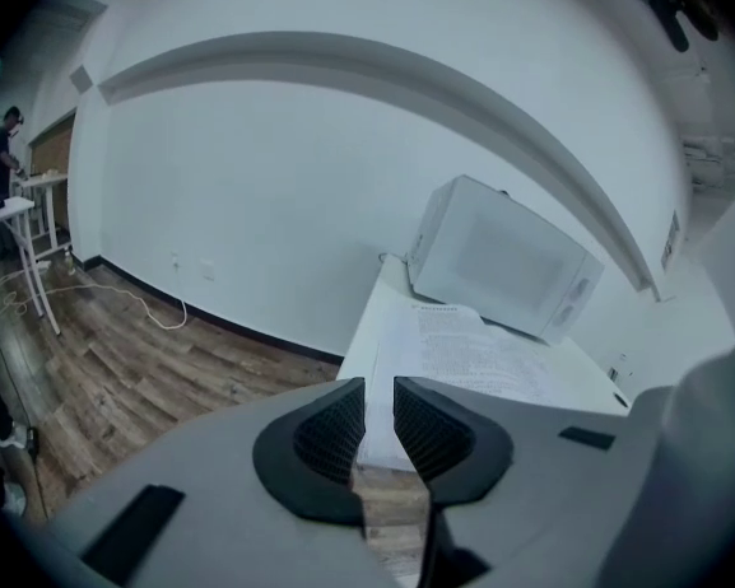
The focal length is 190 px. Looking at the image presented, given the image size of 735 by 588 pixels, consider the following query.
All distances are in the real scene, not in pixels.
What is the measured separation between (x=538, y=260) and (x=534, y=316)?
0.139m

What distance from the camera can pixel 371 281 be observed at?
34.86 inches

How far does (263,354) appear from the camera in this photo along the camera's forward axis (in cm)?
98.9

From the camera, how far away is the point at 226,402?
2.324 feet

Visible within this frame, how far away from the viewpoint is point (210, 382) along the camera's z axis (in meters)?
0.748

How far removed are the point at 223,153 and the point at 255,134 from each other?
0.182 meters

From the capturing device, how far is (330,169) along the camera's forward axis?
2.227 feet

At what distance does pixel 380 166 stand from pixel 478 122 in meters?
0.472

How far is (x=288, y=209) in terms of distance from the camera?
75.1 centimetres

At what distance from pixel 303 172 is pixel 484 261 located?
0.742 meters

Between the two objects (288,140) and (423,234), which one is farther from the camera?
(288,140)

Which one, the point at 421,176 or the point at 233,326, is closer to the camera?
the point at 421,176

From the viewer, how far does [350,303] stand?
3.077ft

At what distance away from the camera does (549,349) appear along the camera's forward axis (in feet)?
1.249

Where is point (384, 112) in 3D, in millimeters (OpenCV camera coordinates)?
(55, -706, 569)

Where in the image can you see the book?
(479, 355)

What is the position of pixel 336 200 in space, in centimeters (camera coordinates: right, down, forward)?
(-12.8, -38.3, 73.3)

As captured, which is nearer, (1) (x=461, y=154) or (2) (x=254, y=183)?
(1) (x=461, y=154)
